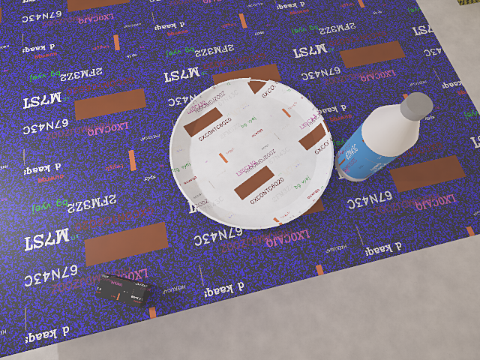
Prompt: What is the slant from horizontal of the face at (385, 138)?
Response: roughly 61 degrees

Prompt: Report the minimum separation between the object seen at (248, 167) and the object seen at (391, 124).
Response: roughly 0.3 inches

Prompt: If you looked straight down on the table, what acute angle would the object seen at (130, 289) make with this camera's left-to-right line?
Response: roughly 13 degrees

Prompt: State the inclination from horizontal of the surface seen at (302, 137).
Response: roughly 0 degrees

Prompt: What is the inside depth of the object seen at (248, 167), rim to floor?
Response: roughly 0.6 inches

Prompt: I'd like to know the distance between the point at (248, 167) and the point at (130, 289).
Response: roughly 10.2 inches

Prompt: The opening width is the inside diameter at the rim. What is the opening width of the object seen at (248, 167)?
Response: roughly 10.6 inches

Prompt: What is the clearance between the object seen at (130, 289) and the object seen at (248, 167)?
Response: roughly 5.1 inches

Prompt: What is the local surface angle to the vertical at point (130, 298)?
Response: roughly 90 degrees

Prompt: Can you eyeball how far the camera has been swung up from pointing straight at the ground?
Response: roughly 18 degrees

